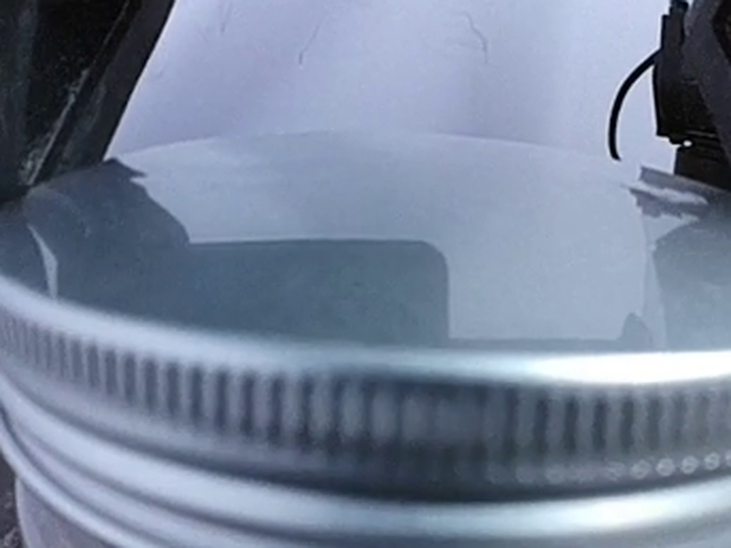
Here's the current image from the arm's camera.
true distance the silver screw lid at (430, 281) to point (598, 13):
24.3 inches
spatial distance point (224, 47) to point (394, 411):
22.7 inches
measured depth of the silver screw lid at (430, 281):
1.9 inches
point (247, 400) observed depth:
1.5 inches
spatial distance point (52, 466) to point (158, 130):
22.6 inches
